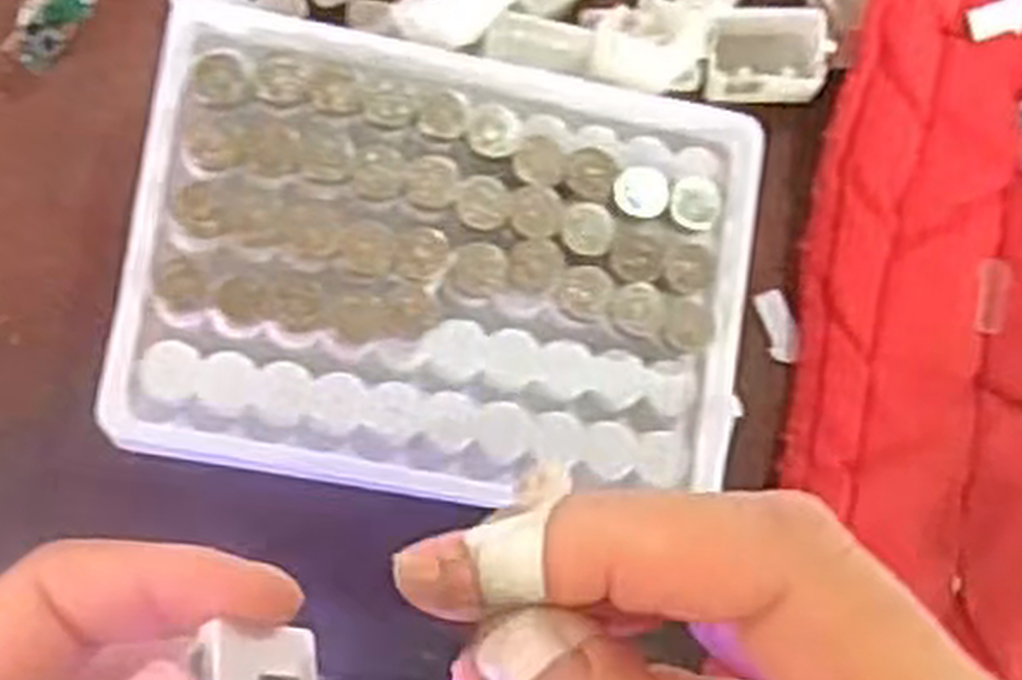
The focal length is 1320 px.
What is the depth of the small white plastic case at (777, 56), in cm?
31.0
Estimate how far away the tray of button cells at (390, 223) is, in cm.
28.6
